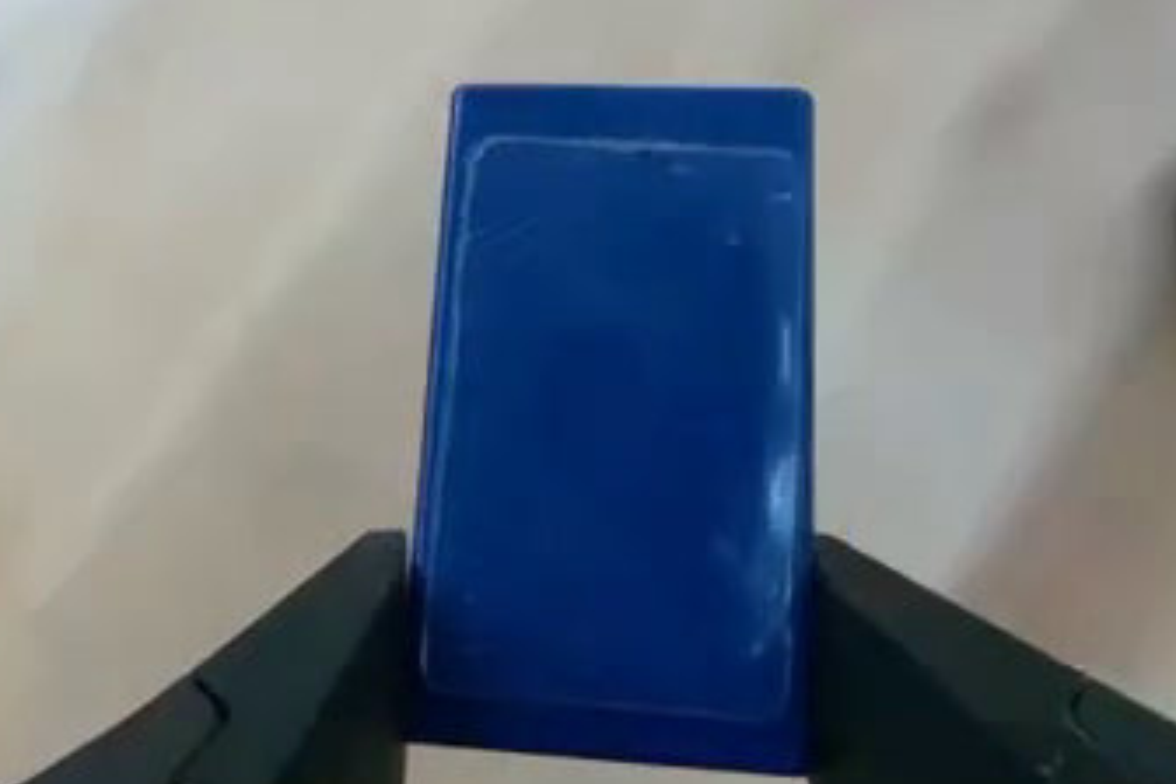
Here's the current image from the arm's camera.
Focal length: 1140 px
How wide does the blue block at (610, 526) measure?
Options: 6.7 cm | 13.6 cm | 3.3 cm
3.3 cm
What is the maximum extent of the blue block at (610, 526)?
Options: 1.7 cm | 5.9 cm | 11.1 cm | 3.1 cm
5.9 cm
